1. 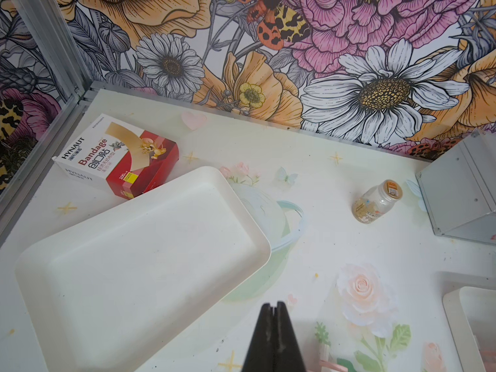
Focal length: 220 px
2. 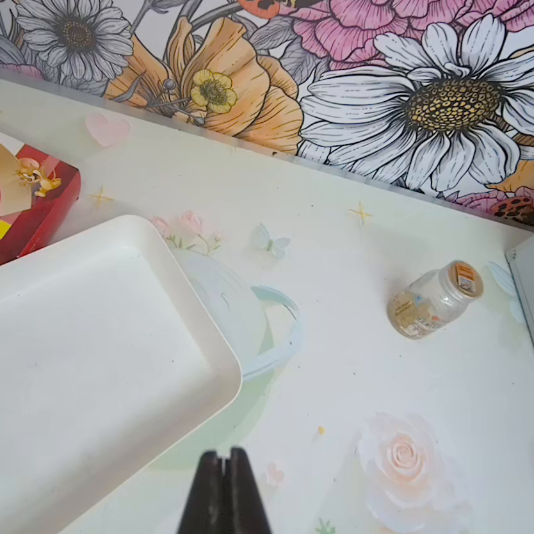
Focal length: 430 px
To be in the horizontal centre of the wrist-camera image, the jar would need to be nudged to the left.
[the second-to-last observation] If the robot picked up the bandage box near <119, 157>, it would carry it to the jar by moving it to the right in the frame.
